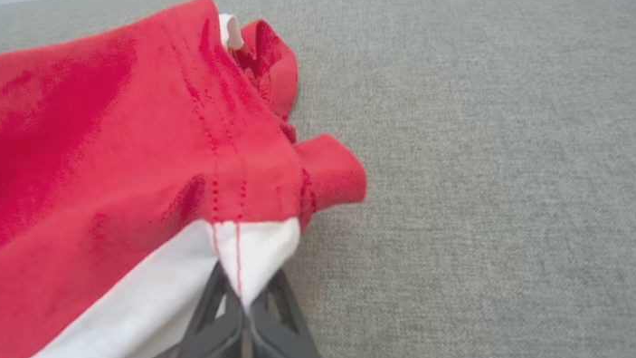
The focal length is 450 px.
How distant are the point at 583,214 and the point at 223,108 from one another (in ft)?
0.39

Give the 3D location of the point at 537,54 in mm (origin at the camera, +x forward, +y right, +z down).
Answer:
(219, 97, -54)

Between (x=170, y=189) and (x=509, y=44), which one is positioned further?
(x=509, y=44)

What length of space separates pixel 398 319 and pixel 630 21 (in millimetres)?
202

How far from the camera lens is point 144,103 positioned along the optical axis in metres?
0.12

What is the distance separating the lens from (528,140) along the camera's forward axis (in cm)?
17.8

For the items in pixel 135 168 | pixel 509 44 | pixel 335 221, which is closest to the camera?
pixel 135 168

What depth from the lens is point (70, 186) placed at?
111 mm

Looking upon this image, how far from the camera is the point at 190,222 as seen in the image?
0.10 metres

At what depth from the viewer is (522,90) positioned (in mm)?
200

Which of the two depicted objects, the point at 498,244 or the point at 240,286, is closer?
the point at 240,286

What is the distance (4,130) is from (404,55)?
172 mm

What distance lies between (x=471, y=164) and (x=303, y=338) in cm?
11.7

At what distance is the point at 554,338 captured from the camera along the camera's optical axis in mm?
125

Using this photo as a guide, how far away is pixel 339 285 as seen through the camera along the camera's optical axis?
0.14 m

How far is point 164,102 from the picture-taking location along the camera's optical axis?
4.79 inches

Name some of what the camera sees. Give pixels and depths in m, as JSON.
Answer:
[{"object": "garment", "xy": [1, 220], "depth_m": 0.106}]

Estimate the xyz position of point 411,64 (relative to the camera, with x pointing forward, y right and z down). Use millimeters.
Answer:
(217, 41, -51)
